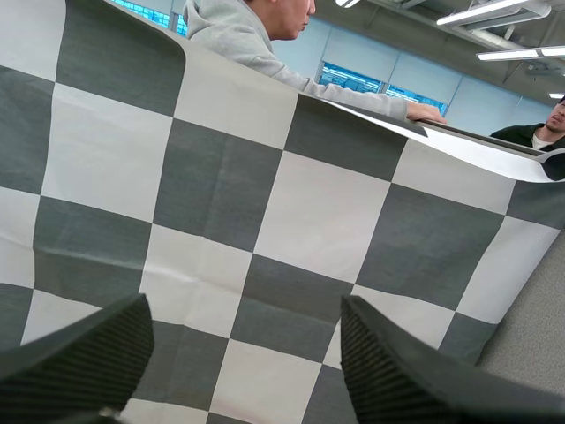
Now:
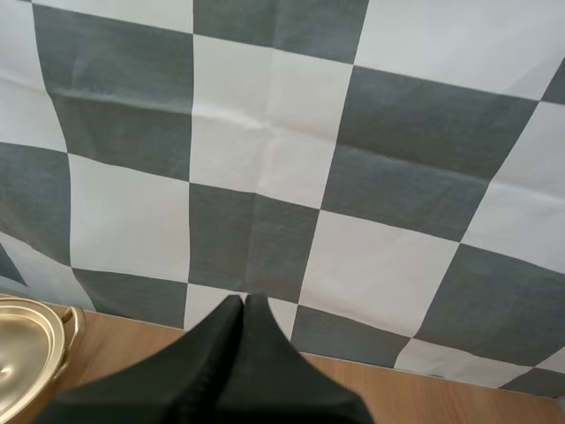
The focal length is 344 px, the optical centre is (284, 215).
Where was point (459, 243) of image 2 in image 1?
[321, 364]
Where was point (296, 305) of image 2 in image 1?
[207, 412]
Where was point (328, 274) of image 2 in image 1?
[233, 386]
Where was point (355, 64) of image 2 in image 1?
[254, 252]
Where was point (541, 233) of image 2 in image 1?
hidden
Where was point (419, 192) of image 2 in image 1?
[294, 329]
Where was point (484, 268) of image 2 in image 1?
[338, 381]
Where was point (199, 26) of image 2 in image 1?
[156, 219]
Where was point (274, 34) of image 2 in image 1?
[204, 230]
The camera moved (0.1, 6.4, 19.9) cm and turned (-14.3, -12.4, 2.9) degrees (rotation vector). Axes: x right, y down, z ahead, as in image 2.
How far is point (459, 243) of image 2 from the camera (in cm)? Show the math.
In image 1: (321, 364)
Lens distortion: small
Corrected for the turn = (321, 364) rotated by (14.3, 12.4, -2.9) degrees = (399, 271)
Shift in x = 399 - 459 = -60 px
Pixels from centre = 399 - 284 = 115 px
Depth = (focal length × move right - pixels from centre × move ahead) / shift = (344 × 0.1 - 115 × 19.9) / (-60) = (34.4 - 2288.5) / (-60) = -2254.1 / (-60) = 37.6 cm
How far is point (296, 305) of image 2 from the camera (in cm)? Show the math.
In image 1: (207, 412)
Lens distortion: small
Corrected for the turn = (207, 412) rotated by (14.3, 12.4, -2.9) degrees = (294, 309)
Shift in y = 309 - 305 = 4 px, too small to triangulate
Depth ≈ 47.5 cm
